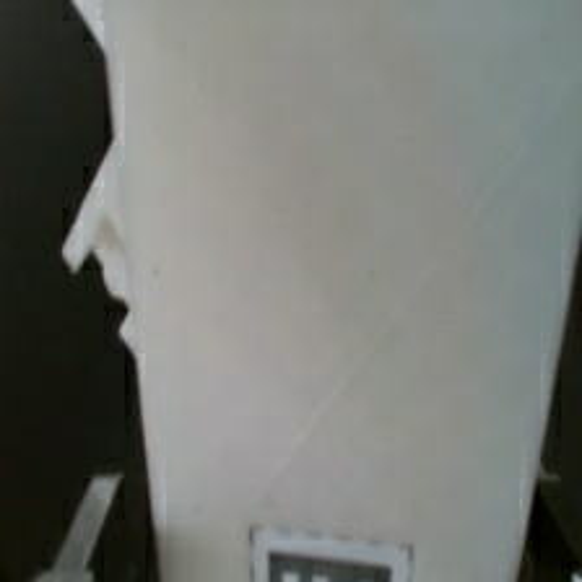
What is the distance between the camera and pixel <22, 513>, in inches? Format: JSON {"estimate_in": 12.1}
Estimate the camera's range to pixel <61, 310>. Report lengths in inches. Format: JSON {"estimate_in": 10.2}
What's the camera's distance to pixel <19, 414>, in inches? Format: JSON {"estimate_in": 11.2}
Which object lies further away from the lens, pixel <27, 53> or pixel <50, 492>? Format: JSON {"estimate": "pixel <50, 492>"}
